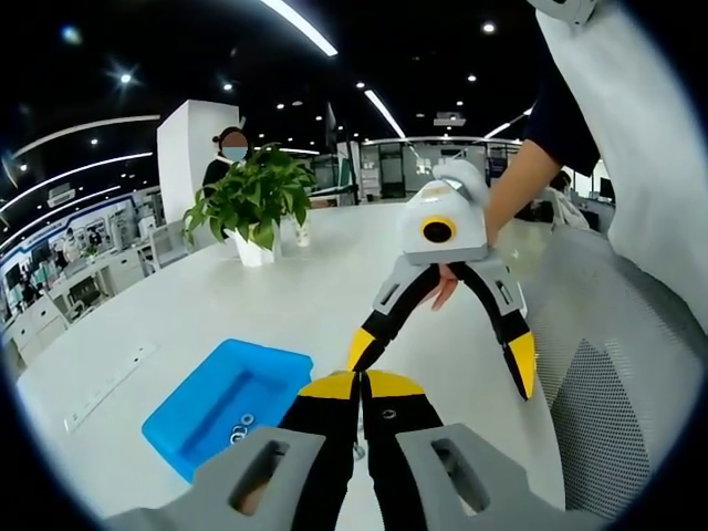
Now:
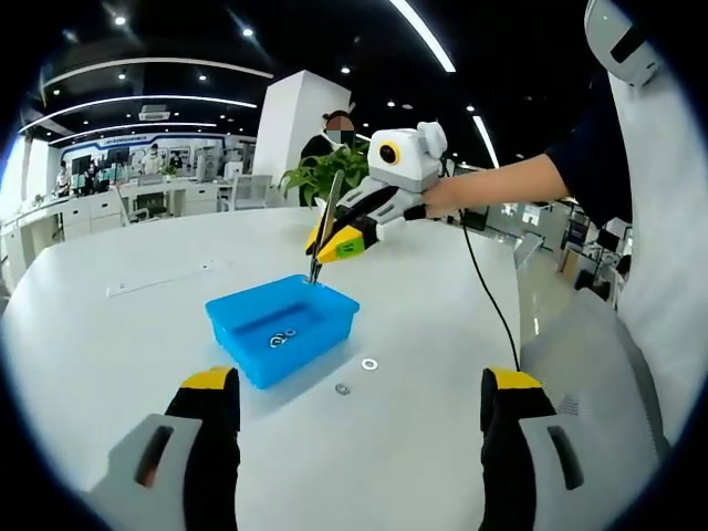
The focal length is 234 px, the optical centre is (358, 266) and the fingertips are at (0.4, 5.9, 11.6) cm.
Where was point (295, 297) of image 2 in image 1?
[236, 368]
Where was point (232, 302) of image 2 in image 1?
[171, 409]
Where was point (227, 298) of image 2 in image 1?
[162, 407]
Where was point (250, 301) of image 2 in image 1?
[189, 397]
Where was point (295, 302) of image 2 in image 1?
[238, 374]
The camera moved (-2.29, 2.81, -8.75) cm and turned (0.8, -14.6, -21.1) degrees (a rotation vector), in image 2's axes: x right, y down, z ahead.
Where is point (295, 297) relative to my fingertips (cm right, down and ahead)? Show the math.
In image 1: (236, 368)
Lens distortion: too large to triangulate
Depth by eye ~ 35.8 cm
Right of the camera ~ -9.9 cm
Down from the camera ~ 4.8 cm
From the fingertips = (right, down, depth) - fingertips = (-9.9, 4.8, 35.8) - (0.4, 5.9, 11.6) = (-10.3, -1.1, 24.2) cm
Between the fingers? no
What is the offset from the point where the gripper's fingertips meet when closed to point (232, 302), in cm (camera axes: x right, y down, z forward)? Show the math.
In image 1: (171, 409)
Lens distortion: too large to triangulate
Depth by eye ~ 26.8 cm
Right of the camera ~ -16.2 cm
Down from the camera ~ 4.6 cm
From the fingertips = (right, down, depth) - fingertips = (-16.2, 4.6, 26.8) - (0.4, 5.9, 11.6) = (-16.6, -1.3, 15.2) cm
Between the fingers? no
